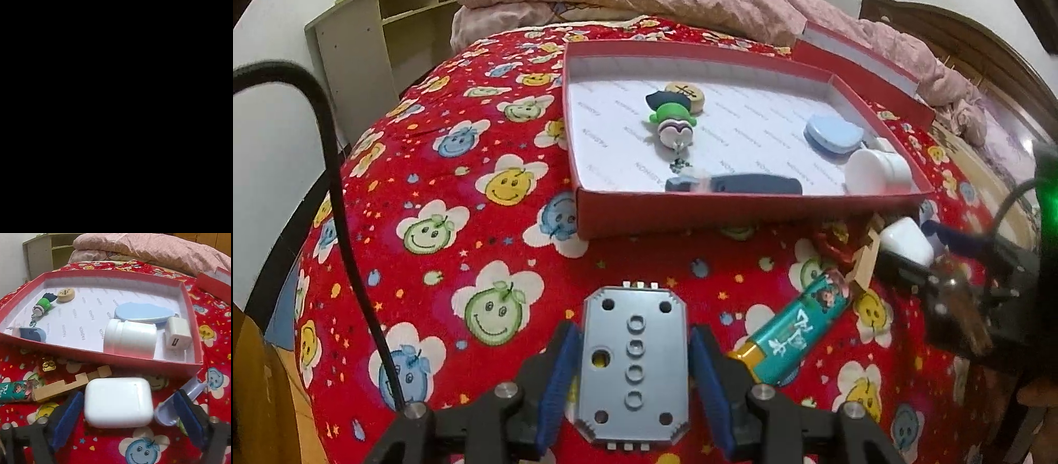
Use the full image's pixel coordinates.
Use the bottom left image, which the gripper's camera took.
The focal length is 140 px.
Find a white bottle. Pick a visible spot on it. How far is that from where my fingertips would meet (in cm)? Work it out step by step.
Where the fingertips would meet: at (130, 392), depth ≈ 12.9 cm
White bottle: at (130, 340), depth ≈ 11.3 cm
Ahead = object depth − fingertip depth = 11.3 − 12.9 = -1.6 cm
Right of the fingertips ≈ 0.0 cm
Down from the fingertips ≈ -4.8 cm
Total distance = √(ahead² + right² + down²) = √((-1.6)² + 0.0² + (-4.8)²) = 5.1 cm
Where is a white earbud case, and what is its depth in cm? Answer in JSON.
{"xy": [118, 403], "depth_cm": 9.9}
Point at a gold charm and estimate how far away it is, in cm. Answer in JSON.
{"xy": [49, 365], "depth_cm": 12.1}
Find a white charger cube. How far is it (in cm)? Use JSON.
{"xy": [179, 335], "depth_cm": 13.6}
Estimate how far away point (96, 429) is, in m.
0.102
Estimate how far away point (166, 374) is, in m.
0.129
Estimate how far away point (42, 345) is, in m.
0.116
